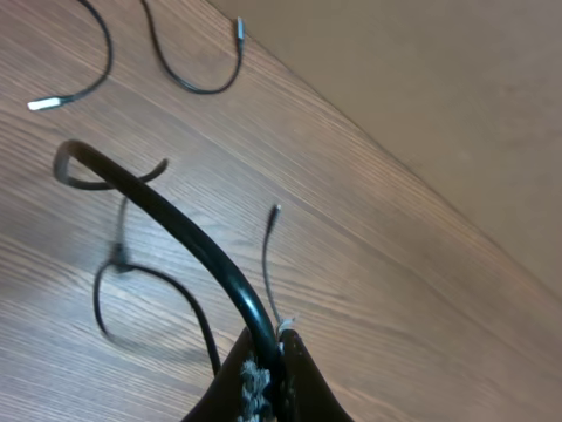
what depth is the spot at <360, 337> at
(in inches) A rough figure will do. Somewhere near 24 in.
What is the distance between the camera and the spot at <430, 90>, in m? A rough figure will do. 0.50 m or so.
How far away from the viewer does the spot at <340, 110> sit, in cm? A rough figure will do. Maybe 61 cm.
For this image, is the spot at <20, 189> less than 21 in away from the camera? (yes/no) Yes.
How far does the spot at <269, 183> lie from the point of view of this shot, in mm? Around 540 mm.
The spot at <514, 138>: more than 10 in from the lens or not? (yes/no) Yes.
